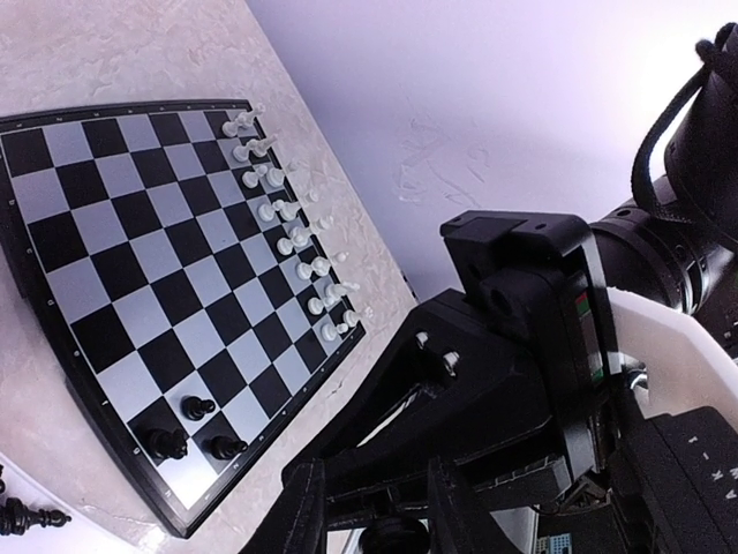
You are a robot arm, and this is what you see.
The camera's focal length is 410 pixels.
I'd like the distance from the camera to the spot at (390, 451). -> 9.9 centimetres
Is the distance from the camera to the spot at (638, 253) greater than the distance to the spot at (230, 268)? Return a boolean. -> false
Need depth of the spot at (573, 530) from the camera. -> 131.0 centimetres
Which is at less depth: the spot at (558, 476) or the spot at (126, 372)? -> the spot at (558, 476)
Let me check the distance from the spot at (573, 530) to the spot at (126, 372). -> 177.6 centimetres
Find the depth of the spot at (182, 194). -> 28.1 centimetres
